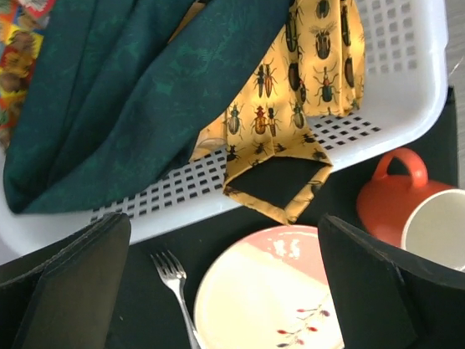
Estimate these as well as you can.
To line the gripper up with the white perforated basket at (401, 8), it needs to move 13.5 cm right.
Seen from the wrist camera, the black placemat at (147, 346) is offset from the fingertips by 9.6 cm left.
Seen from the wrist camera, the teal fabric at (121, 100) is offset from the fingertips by 7.5 cm left.
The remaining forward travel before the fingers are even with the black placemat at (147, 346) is 1.6 cm.
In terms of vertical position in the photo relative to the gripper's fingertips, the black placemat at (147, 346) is further down.
